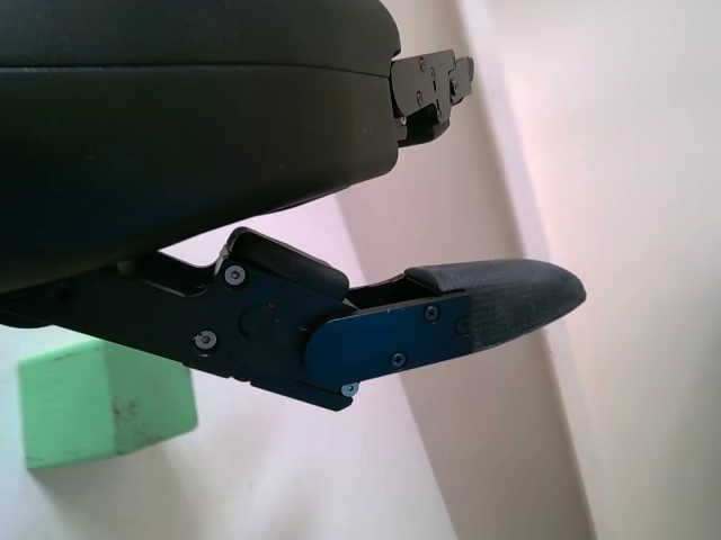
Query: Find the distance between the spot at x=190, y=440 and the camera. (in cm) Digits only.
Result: 24.4
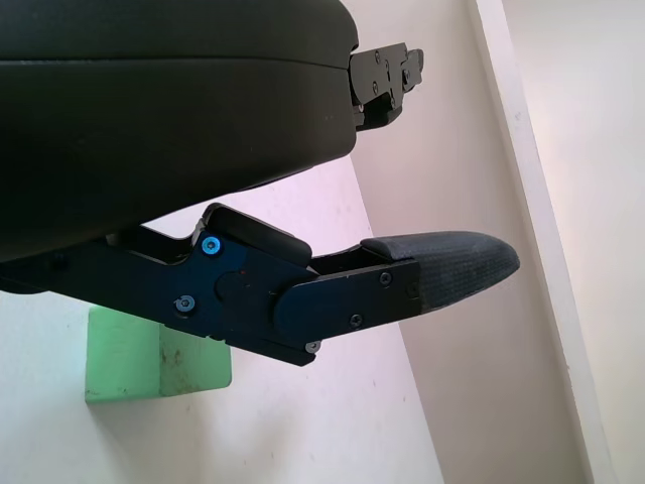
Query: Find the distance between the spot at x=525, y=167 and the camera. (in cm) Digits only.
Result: 40.1
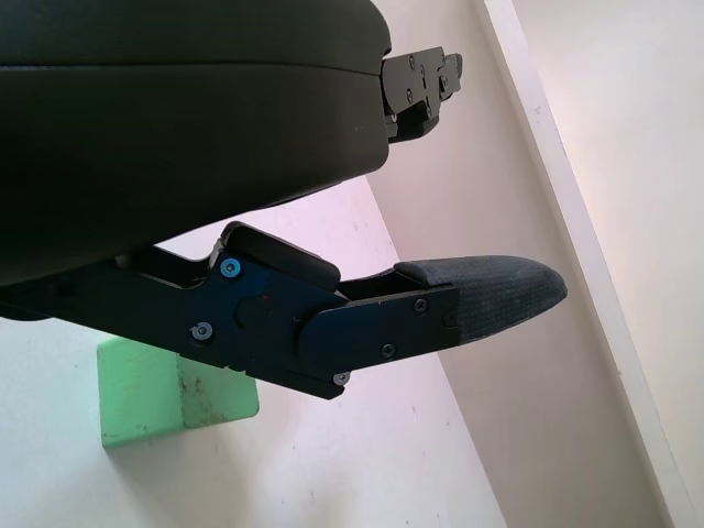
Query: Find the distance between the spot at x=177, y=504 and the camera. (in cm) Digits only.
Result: 19.1
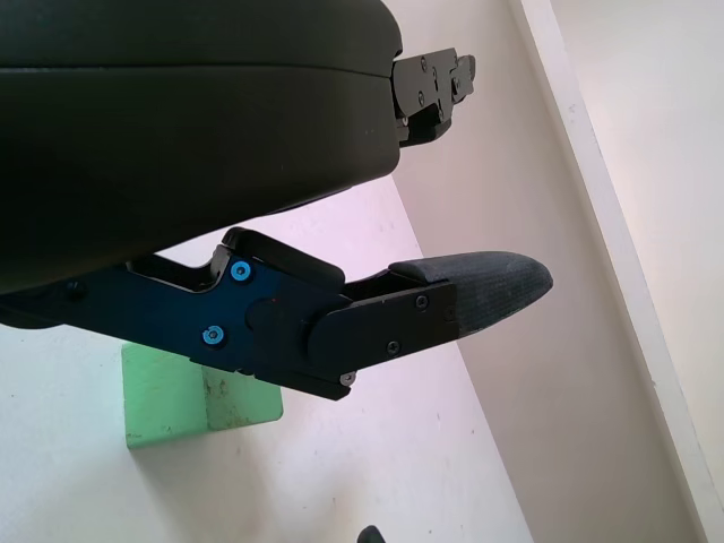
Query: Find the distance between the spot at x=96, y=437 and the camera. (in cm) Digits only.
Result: 17.2
